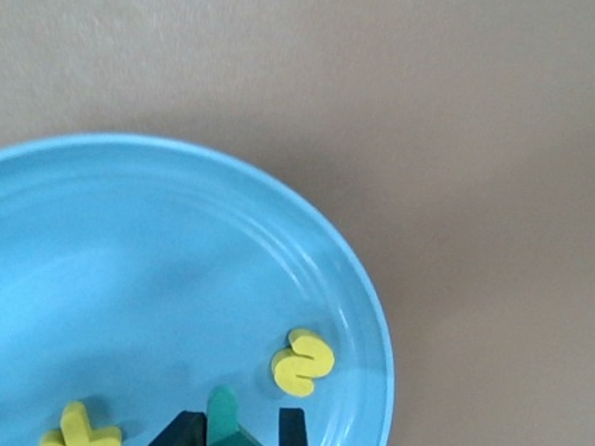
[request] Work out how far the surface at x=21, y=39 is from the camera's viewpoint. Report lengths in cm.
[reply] 16.8 cm
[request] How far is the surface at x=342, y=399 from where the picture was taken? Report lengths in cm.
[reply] 21.1 cm
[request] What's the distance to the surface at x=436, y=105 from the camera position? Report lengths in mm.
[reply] 218 mm
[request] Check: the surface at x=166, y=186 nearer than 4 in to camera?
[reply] No
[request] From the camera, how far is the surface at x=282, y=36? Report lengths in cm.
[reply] 19.4 cm
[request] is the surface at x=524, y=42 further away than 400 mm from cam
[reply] No
